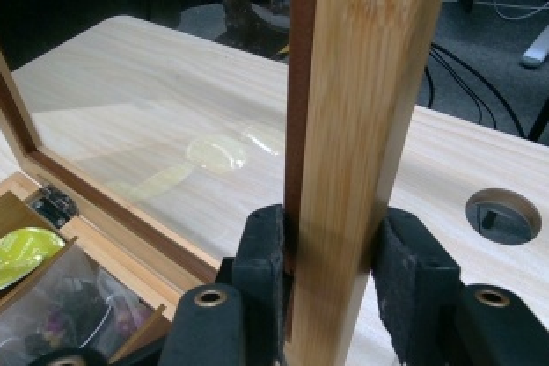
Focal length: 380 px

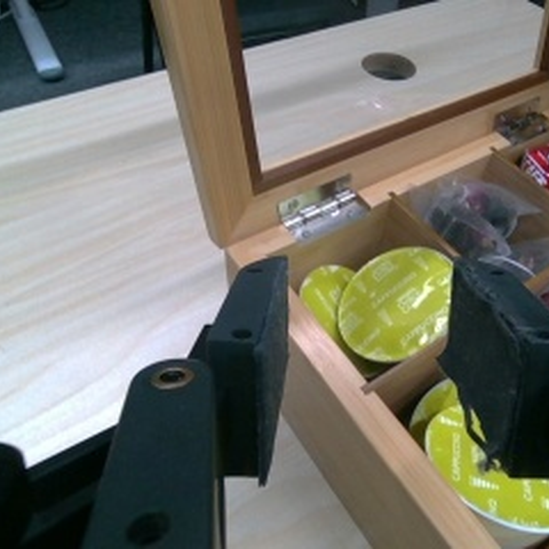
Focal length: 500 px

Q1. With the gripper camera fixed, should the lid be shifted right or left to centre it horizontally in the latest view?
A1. left

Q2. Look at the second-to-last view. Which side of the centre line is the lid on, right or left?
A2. left

